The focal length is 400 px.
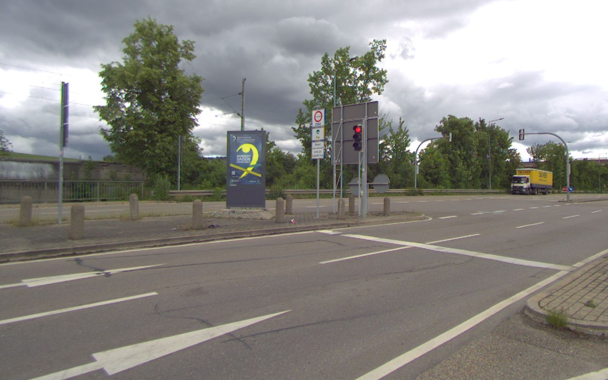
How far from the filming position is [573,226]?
13.4 metres

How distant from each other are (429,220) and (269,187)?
1584cm

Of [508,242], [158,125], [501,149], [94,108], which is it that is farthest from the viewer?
[501,149]

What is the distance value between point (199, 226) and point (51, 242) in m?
3.28

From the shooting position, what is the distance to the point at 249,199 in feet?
47.0

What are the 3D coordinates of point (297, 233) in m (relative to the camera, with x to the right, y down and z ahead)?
(-0.15, 1.09, 10.54)

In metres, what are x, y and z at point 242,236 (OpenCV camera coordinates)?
(-1.48, 1.08, 9.91)

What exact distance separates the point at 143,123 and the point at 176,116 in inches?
75.3

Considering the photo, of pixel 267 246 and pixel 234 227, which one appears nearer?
pixel 267 246

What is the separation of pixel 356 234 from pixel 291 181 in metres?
23.5

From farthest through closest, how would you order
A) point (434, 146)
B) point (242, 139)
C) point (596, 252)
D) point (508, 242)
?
point (434, 146) → point (242, 139) → point (508, 242) → point (596, 252)

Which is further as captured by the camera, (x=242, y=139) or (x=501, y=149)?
(x=501, y=149)

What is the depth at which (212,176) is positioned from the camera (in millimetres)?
26923

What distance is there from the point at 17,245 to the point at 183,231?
3.11 m

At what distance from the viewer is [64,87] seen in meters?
11.2

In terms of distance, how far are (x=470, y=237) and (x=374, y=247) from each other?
3211 millimetres

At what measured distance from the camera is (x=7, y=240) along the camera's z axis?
8145mm

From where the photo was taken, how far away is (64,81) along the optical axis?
11.3 metres

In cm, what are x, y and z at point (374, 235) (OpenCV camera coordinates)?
(182, 111, 1037)

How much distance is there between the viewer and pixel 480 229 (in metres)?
11.9

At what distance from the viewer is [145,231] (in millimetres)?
9524

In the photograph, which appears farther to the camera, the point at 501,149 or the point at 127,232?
the point at 501,149

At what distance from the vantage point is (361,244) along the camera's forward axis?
354 inches
